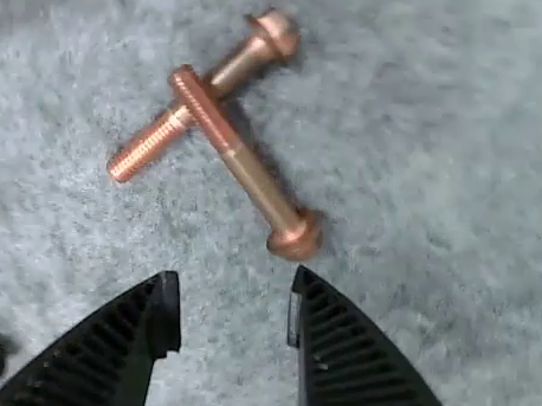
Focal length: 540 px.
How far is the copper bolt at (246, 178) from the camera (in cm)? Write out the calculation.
Real span: about 7.0 cm
Opposite edges: (178, 97), (312, 256)
Span in the image = sqrt((312 - 178)^2 + (256 - 97)^2) = 208 px
Depth = focal length * real span / span in the image = 540 * 7.0 / 208 = 18.2 cm
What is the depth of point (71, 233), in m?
0.191
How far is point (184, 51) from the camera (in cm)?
17.7
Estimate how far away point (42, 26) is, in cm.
17.5
